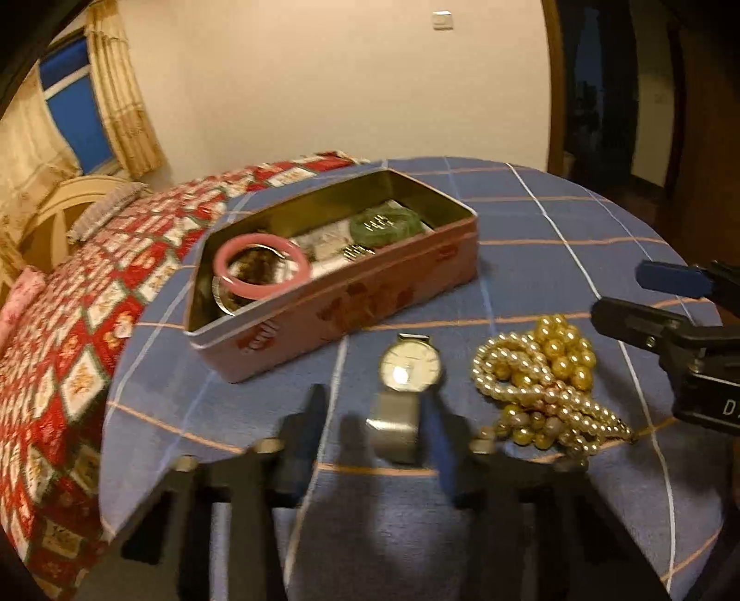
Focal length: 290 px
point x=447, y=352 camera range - 156 millimeters
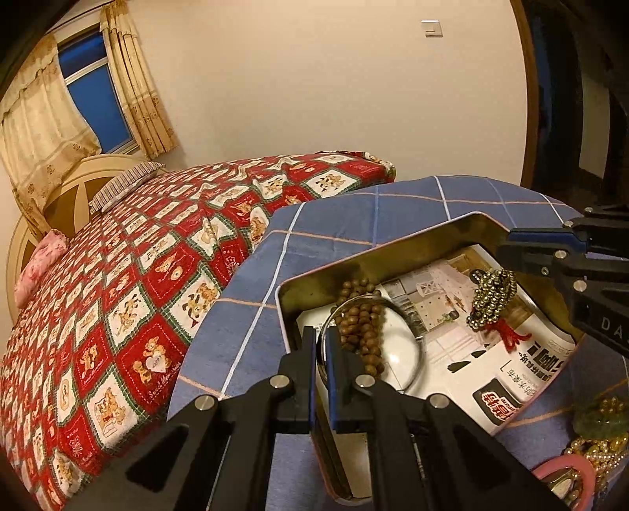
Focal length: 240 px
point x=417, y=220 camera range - 257 millimeters
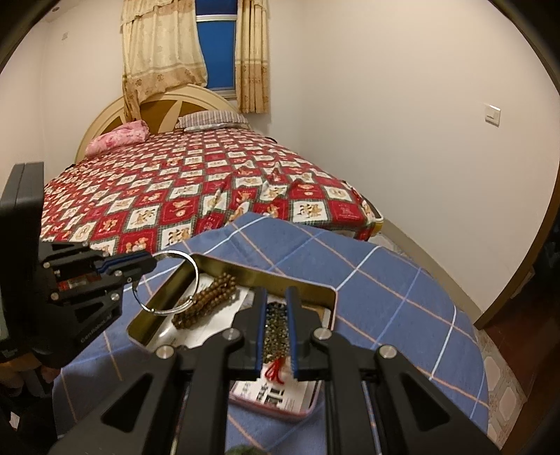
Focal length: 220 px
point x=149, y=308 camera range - 208 millimeters
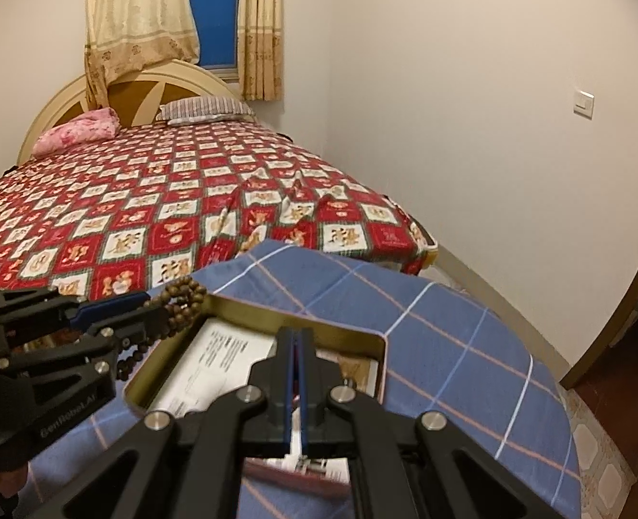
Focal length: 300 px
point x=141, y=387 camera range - 200 millimeters
